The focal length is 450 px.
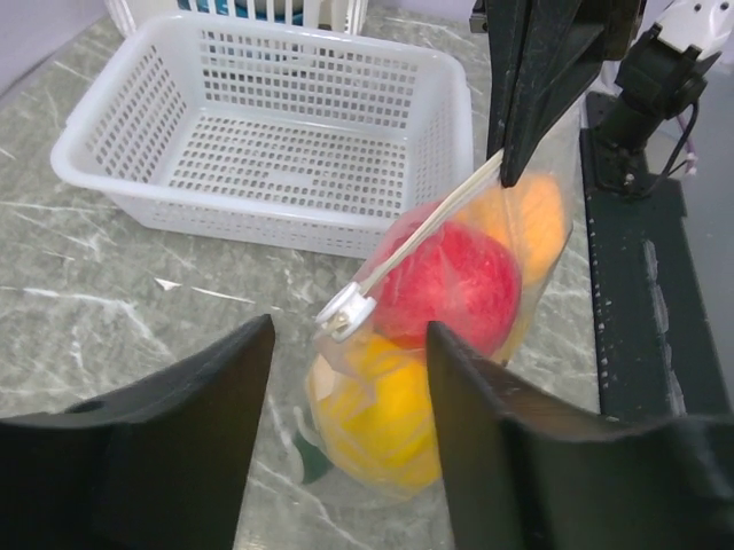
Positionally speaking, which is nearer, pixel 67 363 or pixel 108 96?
pixel 67 363

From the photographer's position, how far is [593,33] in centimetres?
19.2

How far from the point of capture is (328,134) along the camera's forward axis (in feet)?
1.803

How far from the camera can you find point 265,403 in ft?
1.233

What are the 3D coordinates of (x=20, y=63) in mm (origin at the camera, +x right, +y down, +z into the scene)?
(-440, -273, 566)

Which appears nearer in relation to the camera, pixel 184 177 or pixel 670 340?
pixel 670 340

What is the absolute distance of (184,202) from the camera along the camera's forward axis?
351mm

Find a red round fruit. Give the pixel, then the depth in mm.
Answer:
(454, 281), 201 mm

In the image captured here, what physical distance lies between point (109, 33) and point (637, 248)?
0.748 m

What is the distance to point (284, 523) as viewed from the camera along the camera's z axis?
33.0 centimetres

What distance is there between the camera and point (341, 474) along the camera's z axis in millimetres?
352

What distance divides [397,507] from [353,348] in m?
0.200

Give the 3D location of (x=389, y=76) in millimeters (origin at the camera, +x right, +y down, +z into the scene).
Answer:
(27, -230, 510)

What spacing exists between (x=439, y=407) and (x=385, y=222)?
0.803ft

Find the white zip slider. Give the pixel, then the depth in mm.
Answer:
(345,309), 186 mm

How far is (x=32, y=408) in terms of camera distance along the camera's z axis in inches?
13.94

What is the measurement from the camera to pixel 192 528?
86 millimetres

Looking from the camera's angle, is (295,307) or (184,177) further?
(184,177)

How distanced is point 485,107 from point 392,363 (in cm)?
53.0
